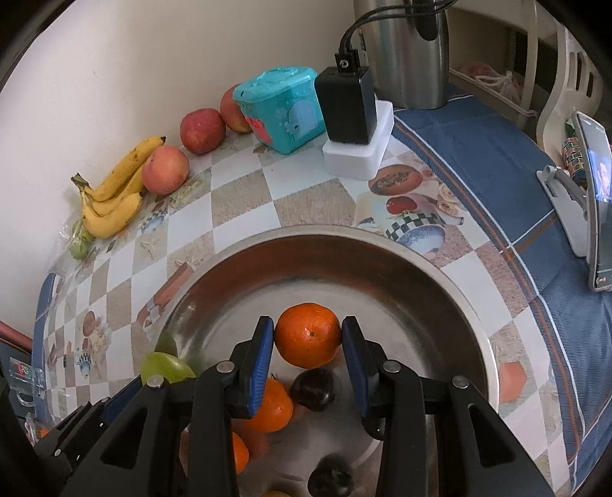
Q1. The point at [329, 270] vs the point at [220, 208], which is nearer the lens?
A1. The point at [329, 270] is the nearer one.

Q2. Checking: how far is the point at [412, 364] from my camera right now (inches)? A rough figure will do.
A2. About 5 in.

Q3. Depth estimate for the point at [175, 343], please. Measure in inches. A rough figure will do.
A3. Maybe 6 in.

